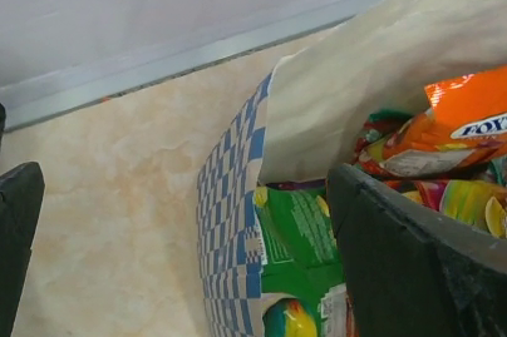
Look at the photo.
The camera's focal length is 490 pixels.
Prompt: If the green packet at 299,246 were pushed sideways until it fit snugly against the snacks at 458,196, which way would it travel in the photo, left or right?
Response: right

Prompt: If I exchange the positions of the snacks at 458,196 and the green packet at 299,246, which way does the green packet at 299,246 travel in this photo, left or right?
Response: right

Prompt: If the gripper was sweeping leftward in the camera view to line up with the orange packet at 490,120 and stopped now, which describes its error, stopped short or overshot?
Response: overshot

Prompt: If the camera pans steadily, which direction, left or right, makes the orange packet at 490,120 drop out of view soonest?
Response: left

